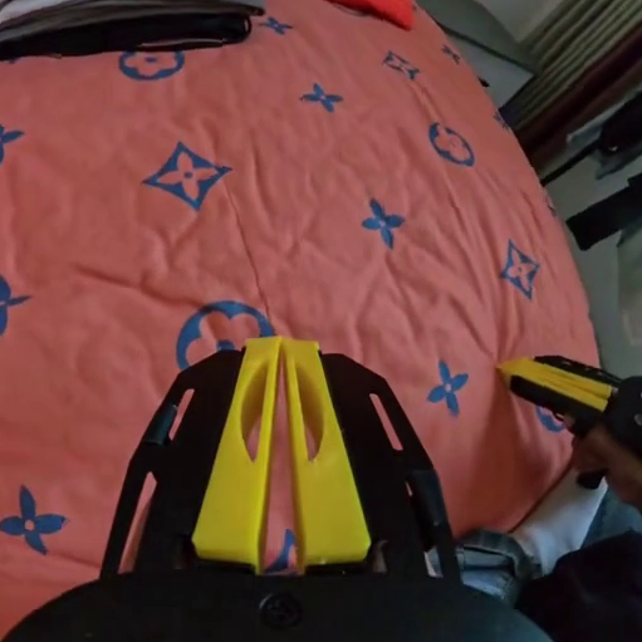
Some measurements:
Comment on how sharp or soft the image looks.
The image looks somewhat soft, with little fine detail.

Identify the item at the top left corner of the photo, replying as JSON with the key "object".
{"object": "folded dark and grey cloth"}

How far is the point at 535,576 from me, looking through this camera? Answer in a sentence.
The z-distance from the camera to the point at 535,576 is 22.9 centimeters.

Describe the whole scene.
A gripper with yellow jaws and a black body is held over a bed covered in coral fabric with blue flower and diamond motifs. A second, similar gripper touches the fabric at the right, with part of a person's hand visible beside it. Folded dark and grey cloth lies at the top left, and striped curtains hang at the top right.

Straight-line distance, the orange bedspread at pixel 189,254 to the point at 156,206? Answer in a sentence.
A straight line from the orange bedspread at pixel 189,254 to the point at 156,206 would be 4.8 centimeters long.

Judge whether the orange bedspread at pixel 189,254 lies more than 40 centimeters away from the camera.
no

Looking at this photo, would you say the point at 395,214 is nearer to the camera than the point at 562,406?
no

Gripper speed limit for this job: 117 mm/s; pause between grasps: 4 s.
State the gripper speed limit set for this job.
The gripper speed limit is 117 mm/s.

